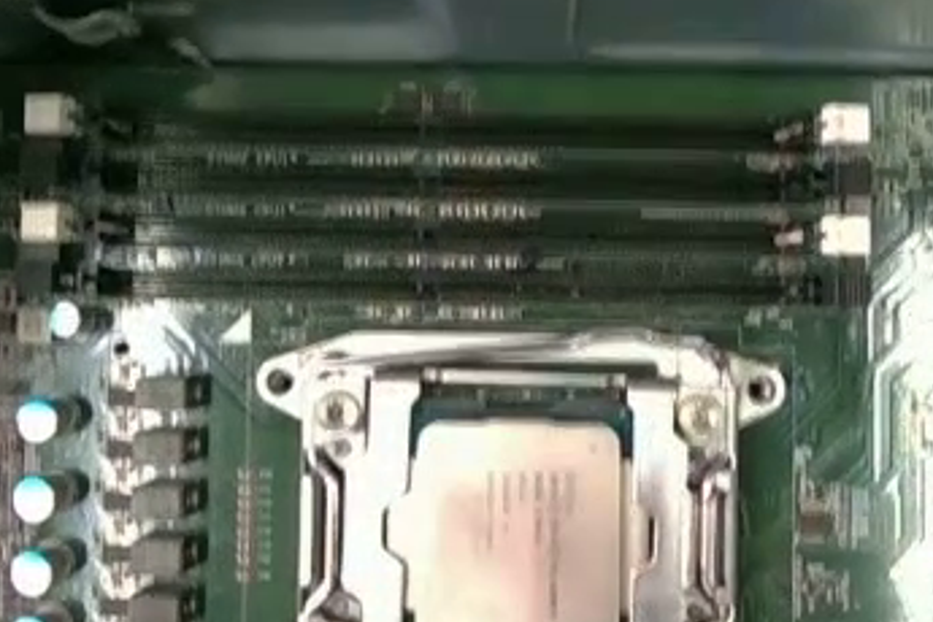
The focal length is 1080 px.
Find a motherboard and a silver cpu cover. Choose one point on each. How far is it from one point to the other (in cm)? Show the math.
Motherboard: at (198, 423), depth ~ 21.0 cm
Silver cpu cover: at (517, 490), depth ~ 20.1 cm
Difference in the image plane ~ 6.4 cm
Depth difference = 21.0 - 20.1 = 0.9 cm
Straight-line distance = sqrt(difference in the image plane**2 + depth difference**2) = sqrt(6.4**2 + 0.9**2) = 6.5 cm
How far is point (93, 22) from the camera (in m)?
0.192
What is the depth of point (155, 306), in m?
0.211
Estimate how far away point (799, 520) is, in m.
0.209
